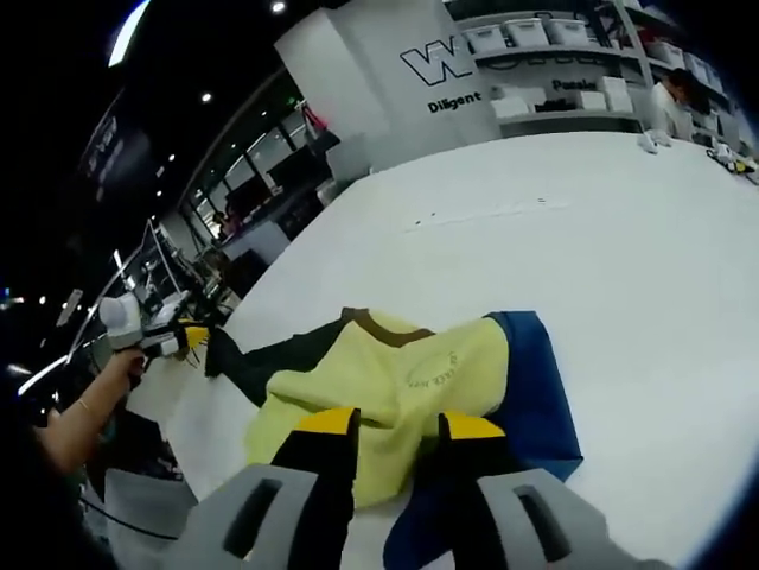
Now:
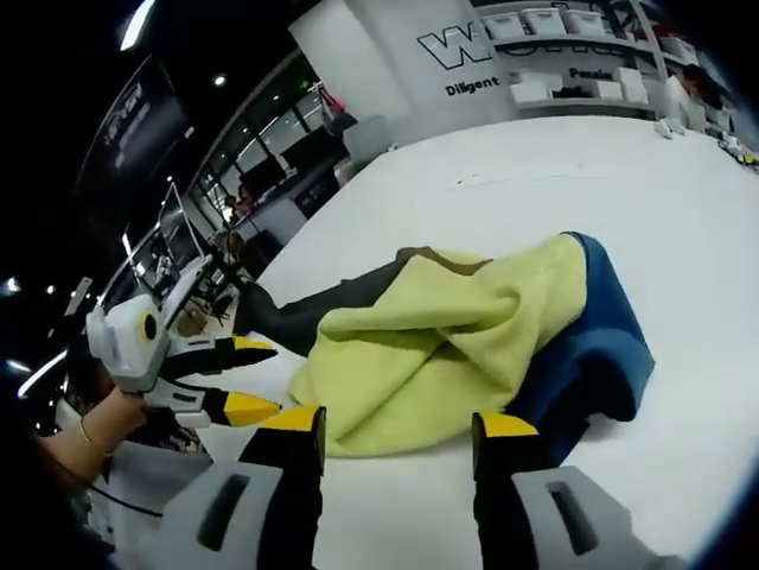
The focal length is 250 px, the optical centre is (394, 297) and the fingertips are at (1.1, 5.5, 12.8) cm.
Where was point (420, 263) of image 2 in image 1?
[354, 331]
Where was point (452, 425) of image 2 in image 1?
[369, 496]
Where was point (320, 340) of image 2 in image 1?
[269, 399]
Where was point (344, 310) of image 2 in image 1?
[288, 373]
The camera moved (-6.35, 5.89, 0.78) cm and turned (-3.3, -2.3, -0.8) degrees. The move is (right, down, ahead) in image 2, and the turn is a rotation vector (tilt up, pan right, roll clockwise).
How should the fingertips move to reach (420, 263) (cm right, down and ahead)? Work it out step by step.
In image 1: (354, 331)
Lens distortion: small
With the camera's turn undone = (354, 331) rotated by (3.3, 2.3, 0.8) degrees = (364, 316)
Shift in x = 364 - 420 = -56 px
Pixels from centre = 364 - 394 = -30 px
Depth = (focal length × move right - pixels from centre × move ahead) / shift = (250 × (-6.35) - (-30) × 0.78) / (-56) = (-1587.5 - (-23.4)) / (-56) = -1564.1 / (-56) = 27.9 cm
Right of the camera = (x - centre x) × depth / focal length = (420 - 394) × 27.9 / 250 = 2.9 cm
Down from the camera = (y - centre y) × depth / focal length = (263 - 297) × 27.9 / 250 = -3.8 cm
Offset = (right, down, depth) - fingertips = (2.9, -3.8, 27.9) - (1.1, 5.5, 12.8) = (1.8, -9.3, 15.1) cm
Between the fingers? no
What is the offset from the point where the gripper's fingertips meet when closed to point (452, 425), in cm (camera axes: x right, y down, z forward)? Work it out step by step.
In image 1: (369, 496)
Lens distortion: too large to triangulate
Depth by eye ≈ 15.0 cm
Right of the camera ≈ 3.9 cm
Down from the camera ≈ 8.6 cm
Offset = (right, down, depth) - fingertips = (3.9, 8.6, 15.0) - (1.1, 5.5, 12.8) = (2.8, 3.1, 2.2) cm
Between the fingers? no
